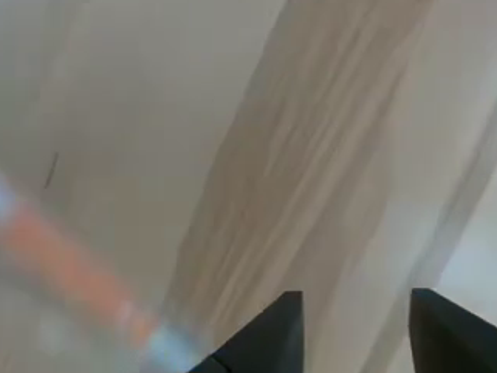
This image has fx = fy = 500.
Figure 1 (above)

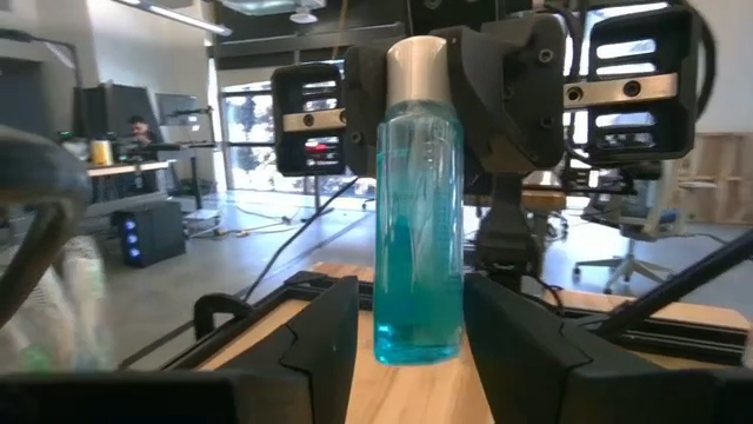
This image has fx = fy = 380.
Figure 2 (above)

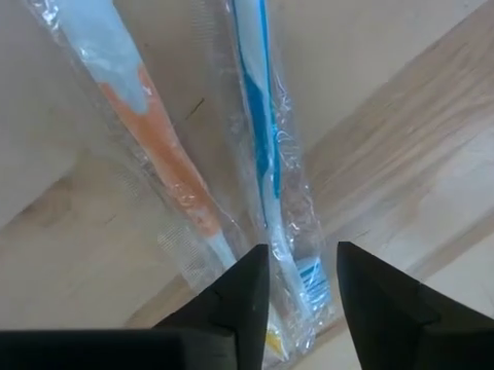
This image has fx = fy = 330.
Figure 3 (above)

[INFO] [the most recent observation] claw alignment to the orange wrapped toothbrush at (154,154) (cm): left by 4.7, then up by 3.0
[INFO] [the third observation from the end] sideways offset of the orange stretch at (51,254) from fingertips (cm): left by 7.8
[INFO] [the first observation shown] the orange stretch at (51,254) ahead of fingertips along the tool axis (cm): 1.9
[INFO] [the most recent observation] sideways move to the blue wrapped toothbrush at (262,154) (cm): left by 1.4
